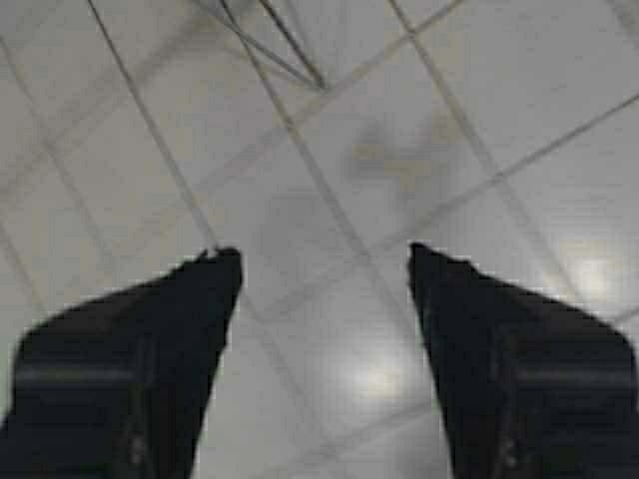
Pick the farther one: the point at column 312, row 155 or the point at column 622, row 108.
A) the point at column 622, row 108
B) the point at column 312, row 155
B)
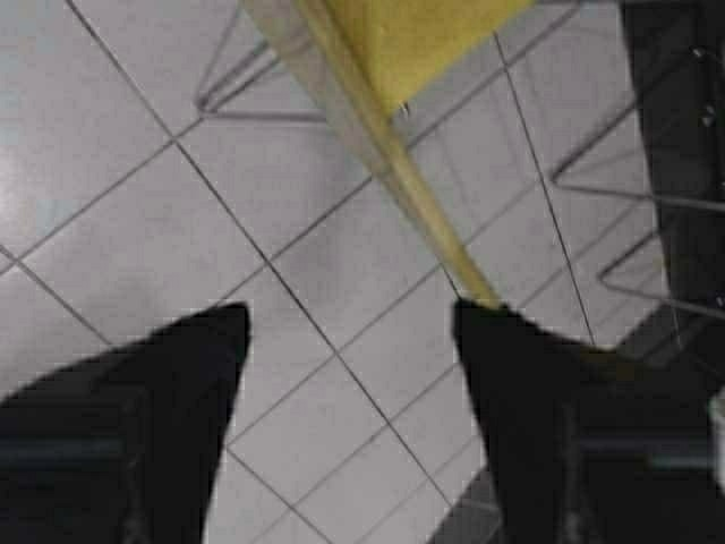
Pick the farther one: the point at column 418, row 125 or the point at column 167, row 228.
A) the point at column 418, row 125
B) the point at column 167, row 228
A)
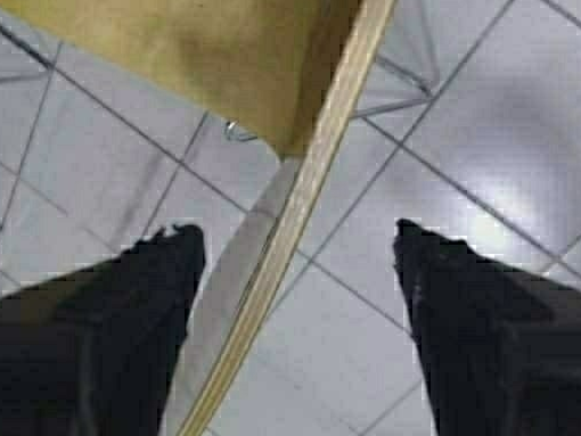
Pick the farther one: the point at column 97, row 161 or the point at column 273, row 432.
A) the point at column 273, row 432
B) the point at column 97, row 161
A)
